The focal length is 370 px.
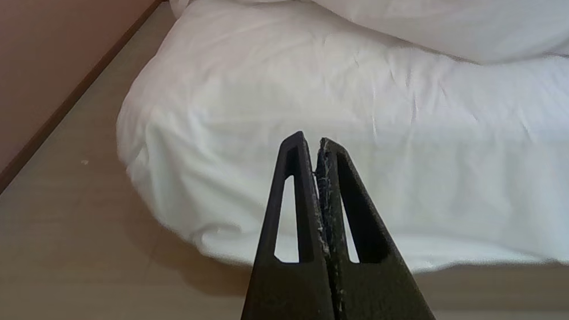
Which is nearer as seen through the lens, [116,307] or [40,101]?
[116,307]

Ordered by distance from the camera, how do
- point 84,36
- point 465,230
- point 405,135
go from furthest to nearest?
point 84,36
point 465,230
point 405,135

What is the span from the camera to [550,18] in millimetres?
430

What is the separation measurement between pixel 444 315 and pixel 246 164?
0.614 m

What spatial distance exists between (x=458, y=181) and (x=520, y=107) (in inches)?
4.68

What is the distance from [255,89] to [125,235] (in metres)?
0.716

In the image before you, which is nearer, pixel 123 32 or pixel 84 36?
pixel 84 36

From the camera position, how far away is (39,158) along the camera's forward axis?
127.0 centimetres

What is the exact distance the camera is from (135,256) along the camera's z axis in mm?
961

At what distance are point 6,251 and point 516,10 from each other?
1.238 meters

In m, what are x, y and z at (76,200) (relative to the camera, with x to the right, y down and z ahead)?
(-0.633, 0.122, 1.122)

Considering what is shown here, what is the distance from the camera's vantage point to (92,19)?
1.655m

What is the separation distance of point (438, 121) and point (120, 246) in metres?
0.868

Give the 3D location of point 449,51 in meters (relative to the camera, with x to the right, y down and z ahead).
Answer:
(0.225, -0.148, 0.505)

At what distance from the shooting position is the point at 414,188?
516mm

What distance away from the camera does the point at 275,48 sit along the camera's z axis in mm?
561

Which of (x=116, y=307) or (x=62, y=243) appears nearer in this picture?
(x=116, y=307)

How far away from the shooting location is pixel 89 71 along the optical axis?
1.630 m

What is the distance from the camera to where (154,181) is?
54.7 cm

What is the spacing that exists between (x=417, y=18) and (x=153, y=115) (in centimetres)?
38.3

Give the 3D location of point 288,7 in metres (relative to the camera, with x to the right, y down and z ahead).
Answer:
(0.007, -0.282, 0.689)

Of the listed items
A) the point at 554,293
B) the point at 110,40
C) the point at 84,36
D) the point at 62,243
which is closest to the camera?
the point at 554,293

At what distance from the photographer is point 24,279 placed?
36.35 inches
